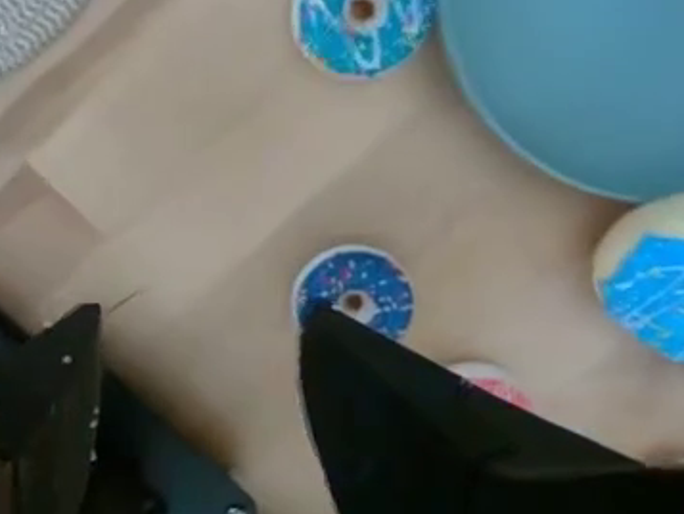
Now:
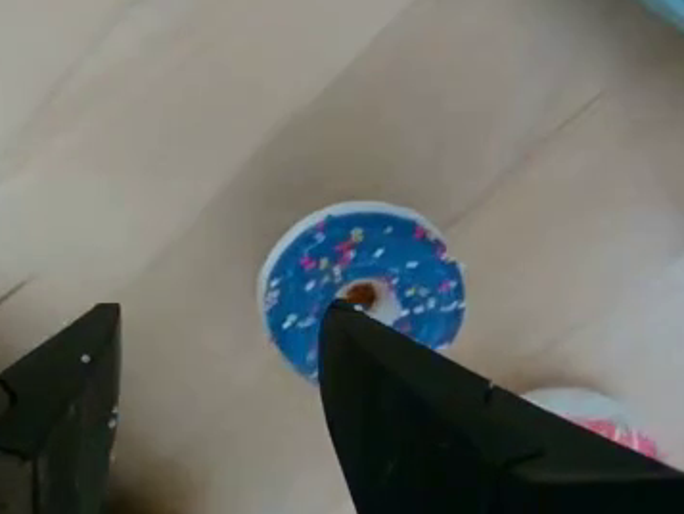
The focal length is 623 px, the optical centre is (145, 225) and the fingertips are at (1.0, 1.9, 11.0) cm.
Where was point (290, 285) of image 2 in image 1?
[313, 293]
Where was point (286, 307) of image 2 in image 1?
[310, 306]
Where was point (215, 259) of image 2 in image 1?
[264, 277]
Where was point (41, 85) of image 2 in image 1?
[163, 169]
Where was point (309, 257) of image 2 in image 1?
[324, 277]
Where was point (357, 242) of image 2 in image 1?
[352, 268]
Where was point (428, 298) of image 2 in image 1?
[392, 302]
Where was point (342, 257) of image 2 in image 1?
[343, 277]
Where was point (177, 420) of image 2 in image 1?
[231, 383]
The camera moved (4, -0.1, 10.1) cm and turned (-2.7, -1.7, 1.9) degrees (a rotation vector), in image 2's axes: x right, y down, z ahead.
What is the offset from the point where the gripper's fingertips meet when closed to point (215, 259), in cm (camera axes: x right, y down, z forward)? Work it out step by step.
In image 1: (264, 277)
Lens distortion: small
With the camera's turn undone = (264, 277) rotated by (2.7, 1.7, -1.9) degrees = (284, 243)
Parallax in x = 284 - 215 = 69 px
Pixels from centre = 284 - 145 = 139 px
Depth = (focal length × move right - pixels from centre × move ahead) / parallax = (623 × 4 - 139 × 10.1) / 69 = (2492 - 1403.9) / 69 = 1088.1 / 69 = 15.8 cm
Right of the camera = (x - centre x) × depth / focal length = (215 - 145) × 15.8 / 623 = 1.8 cm
Down from the camera = (y - centre y) × depth / focal length = (259 - 225) × 15.8 / 623 = 0.9 cm
From the fingertips = (right, down, depth) - fingertips = (1.8, 0.9, 15.8) - (1.0, 1.9, 11.0) = (0.8, -1.0, 4.8) cm
Between the fingers? no
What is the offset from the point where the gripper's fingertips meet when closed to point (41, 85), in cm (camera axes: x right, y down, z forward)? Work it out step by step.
In image 1: (163, 169)
Lens distortion: small
With the camera's turn undone = (163, 169) rotated by (2.7, 1.7, -1.9) degrees = (179, 138)
Parallax in x = 179 - 41 = 138 px
Pixels from centre = 179 - 145 = 34 px
Depth = (focal length × move right - pixels from centre × move ahead) / parallax = (623 × 4 - 34 × 10.1) / 138 = (2492 - 343.4) / 138 = 2148.6 / 138 = 15.6 cm
Right of the camera = (x - centre x) × depth / focal length = (41 - 145) × 15.6 / 623 = -2.6 cm
Down from the camera = (y - centre y) × depth / focal length = (85 - 225) × 15.6 / 623 = -3.5 cm
From the fingertips = (right, down, depth) - fingertips = (-2.6, -3.5, 15.6) - (1.0, 1.9, 11.0) = (-3.6, -5.4, 4.6) cm
Between the fingers? no
